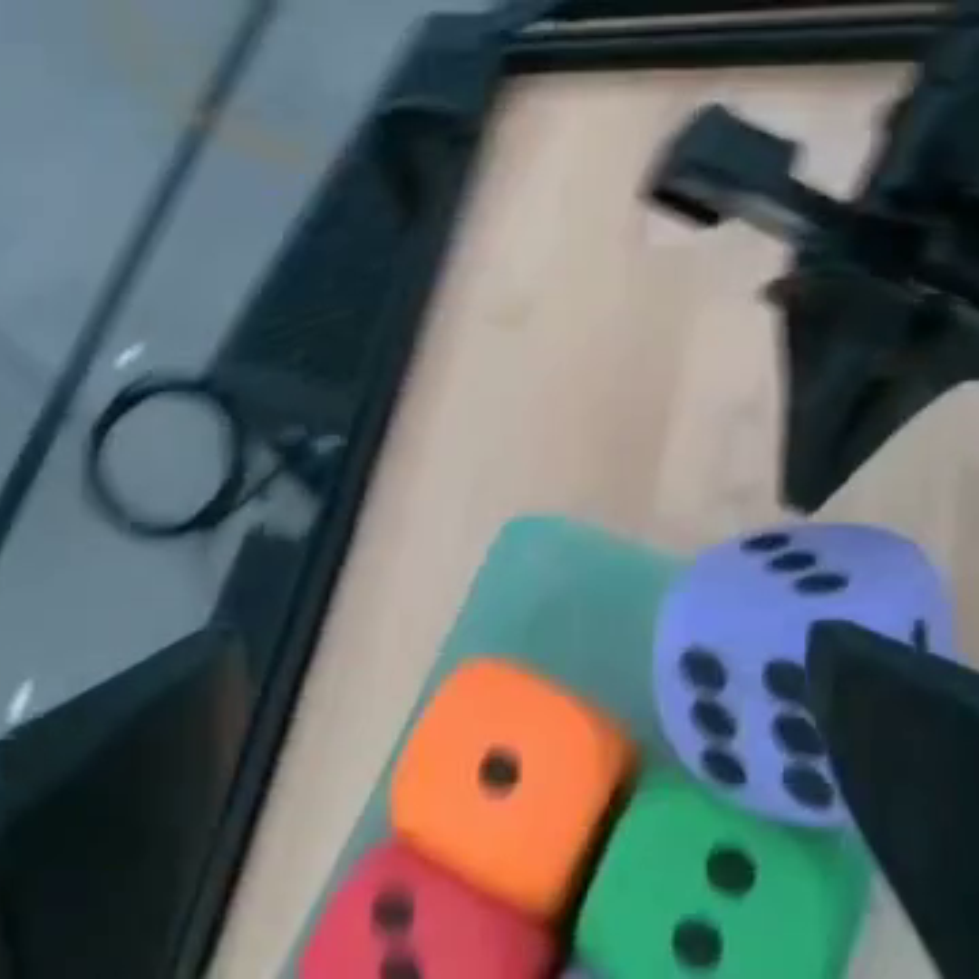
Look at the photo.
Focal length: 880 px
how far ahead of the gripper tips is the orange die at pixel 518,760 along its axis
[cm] 18.6 cm
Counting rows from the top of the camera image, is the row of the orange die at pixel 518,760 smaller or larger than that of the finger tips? larger
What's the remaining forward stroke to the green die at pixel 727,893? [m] 0.138 m
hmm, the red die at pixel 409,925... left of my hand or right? left
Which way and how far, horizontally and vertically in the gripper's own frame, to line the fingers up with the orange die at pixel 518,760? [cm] 1.8 cm right; 15.3 cm down
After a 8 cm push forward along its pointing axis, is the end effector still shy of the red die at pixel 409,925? yes
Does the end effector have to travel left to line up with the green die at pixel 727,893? no
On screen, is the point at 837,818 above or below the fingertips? below
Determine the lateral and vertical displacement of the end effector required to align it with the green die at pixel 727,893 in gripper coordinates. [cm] 8.6 cm right; 17.2 cm down
